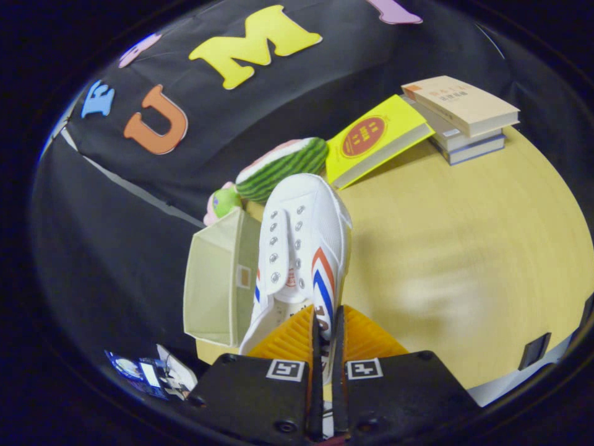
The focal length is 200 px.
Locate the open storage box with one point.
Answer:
[213, 279]

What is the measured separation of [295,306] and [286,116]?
40.1 centimetres

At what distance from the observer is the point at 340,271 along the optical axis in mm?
128

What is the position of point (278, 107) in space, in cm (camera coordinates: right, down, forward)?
(-5.0, -27.7, 35.1)

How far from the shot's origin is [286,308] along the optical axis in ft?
0.441

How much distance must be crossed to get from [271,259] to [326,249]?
0.044m

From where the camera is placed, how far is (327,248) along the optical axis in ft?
0.442

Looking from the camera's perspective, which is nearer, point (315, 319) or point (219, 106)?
point (315, 319)

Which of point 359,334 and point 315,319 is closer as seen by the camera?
point 359,334

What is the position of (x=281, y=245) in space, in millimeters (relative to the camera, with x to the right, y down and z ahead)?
(-12, 20, 152)

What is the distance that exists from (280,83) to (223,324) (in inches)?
20.02

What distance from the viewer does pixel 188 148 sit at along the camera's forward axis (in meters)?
0.407

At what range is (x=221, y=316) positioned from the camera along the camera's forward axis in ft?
0.840

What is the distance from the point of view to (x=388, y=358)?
5.4 centimetres

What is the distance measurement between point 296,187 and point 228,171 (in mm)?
340

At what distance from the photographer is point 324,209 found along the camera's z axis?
15.6 cm

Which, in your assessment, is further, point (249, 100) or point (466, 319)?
point (249, 100)

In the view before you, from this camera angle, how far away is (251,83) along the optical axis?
31.1cm
